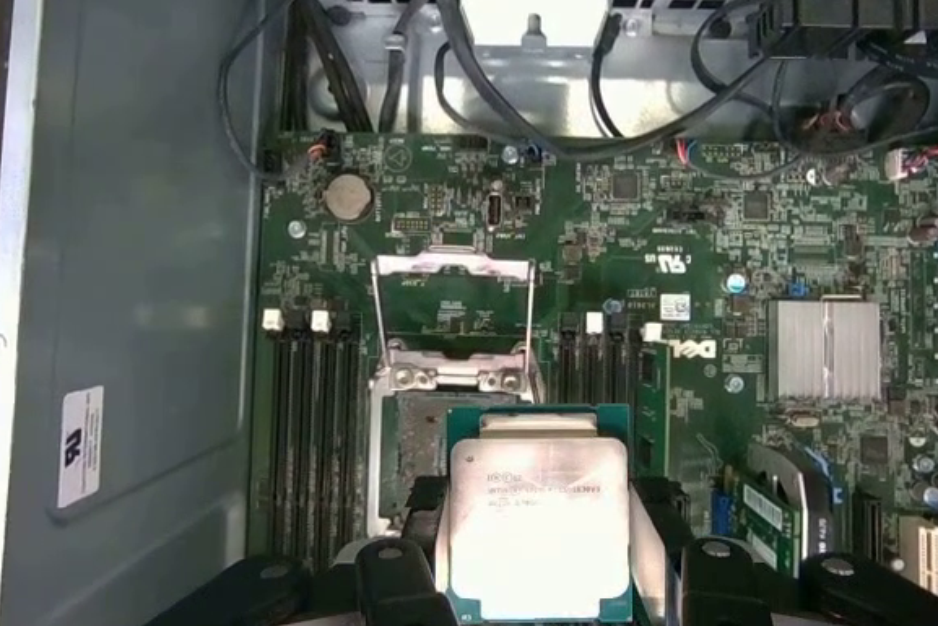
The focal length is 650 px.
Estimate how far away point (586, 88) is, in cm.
30.4
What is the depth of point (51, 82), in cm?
15.6
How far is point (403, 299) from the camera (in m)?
0.28
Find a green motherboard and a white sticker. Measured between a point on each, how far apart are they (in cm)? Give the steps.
Green motherboard: at (673, 288), depth ≈ 28.4 cm
White sticker: at (83, 405), depth ≈ 17.5 cm
Difference across the image ≈ 19.2 cm
Depth difference = 28.4 − 17.5 = 10.9 cm
Straight-line distance = √(difference across the image² + depth difference²) = √(19.2² + 10.9²) = 22.1 cm
